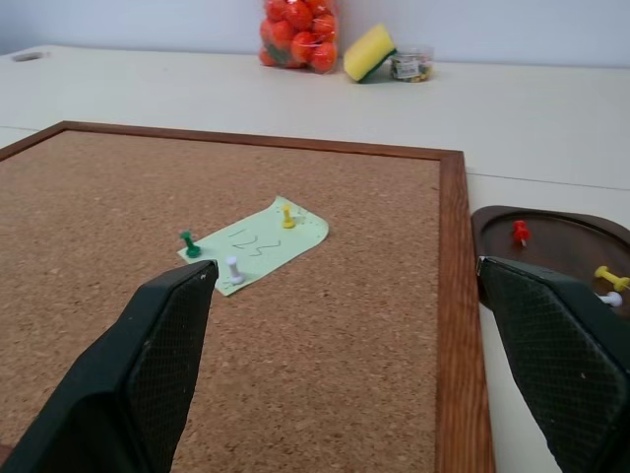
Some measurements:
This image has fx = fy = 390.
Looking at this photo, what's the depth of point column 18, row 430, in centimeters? 13.6 centimeters
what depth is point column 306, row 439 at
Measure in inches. 5.0 inches
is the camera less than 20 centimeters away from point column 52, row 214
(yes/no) no
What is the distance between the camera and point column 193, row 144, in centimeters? 34.3 centimeters
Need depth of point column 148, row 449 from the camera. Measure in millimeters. 62 millimeters
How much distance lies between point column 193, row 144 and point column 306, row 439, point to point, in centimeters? 28.0 centimeters
